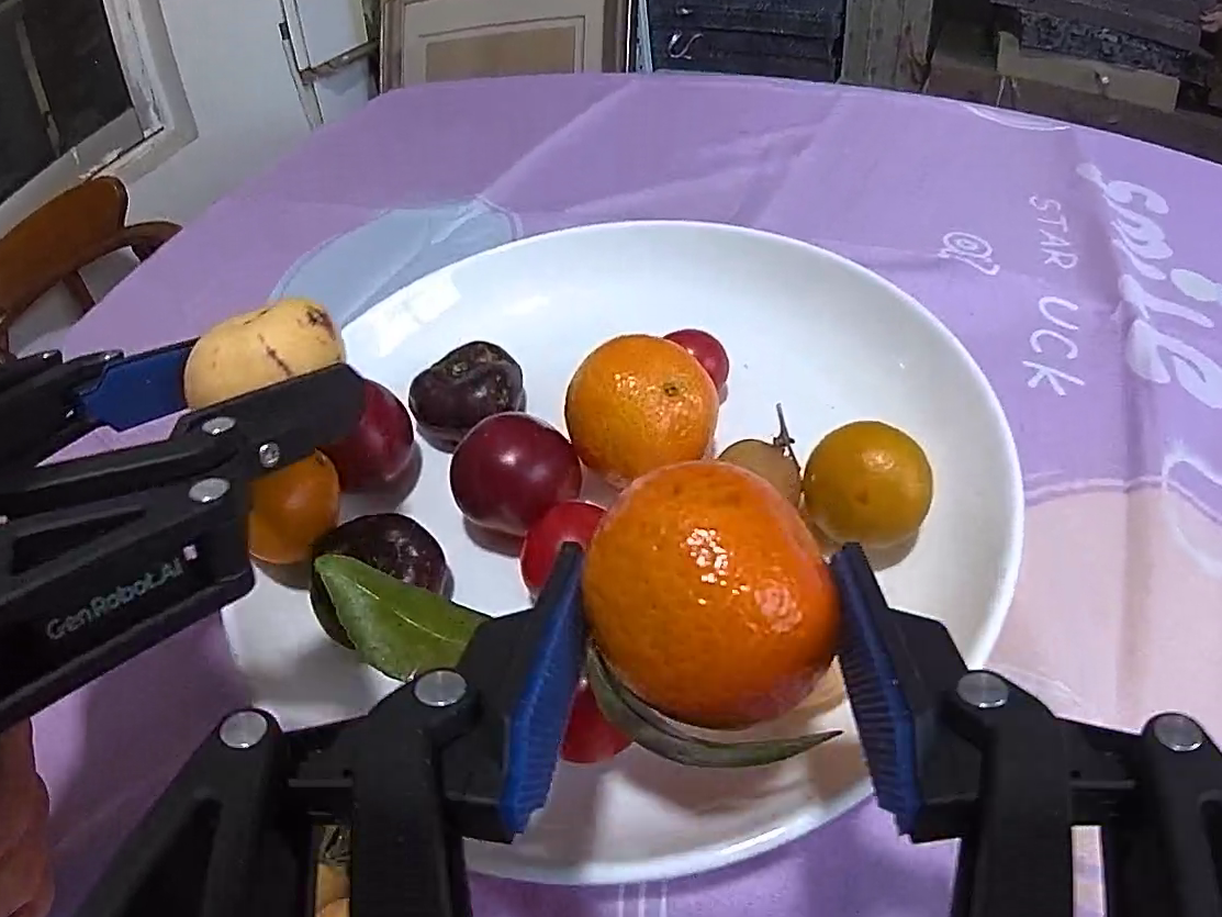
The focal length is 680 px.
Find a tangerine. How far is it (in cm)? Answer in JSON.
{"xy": [709, 591], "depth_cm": 9.5}
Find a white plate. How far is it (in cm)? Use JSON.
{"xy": [819, 338], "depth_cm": 26.0}
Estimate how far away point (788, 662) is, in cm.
9.5
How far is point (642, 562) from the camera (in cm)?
10.0
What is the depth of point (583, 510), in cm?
18.3
